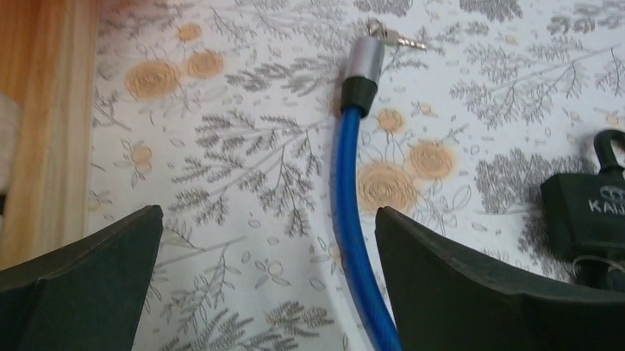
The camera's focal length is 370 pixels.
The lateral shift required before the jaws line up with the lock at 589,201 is 177 mm to the right.
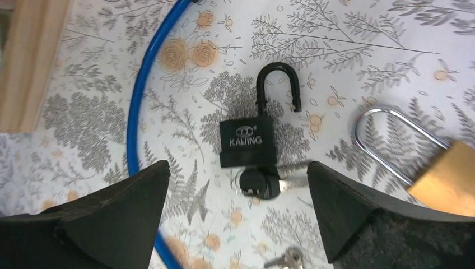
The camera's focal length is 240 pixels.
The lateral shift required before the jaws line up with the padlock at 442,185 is 164 mm to the right.
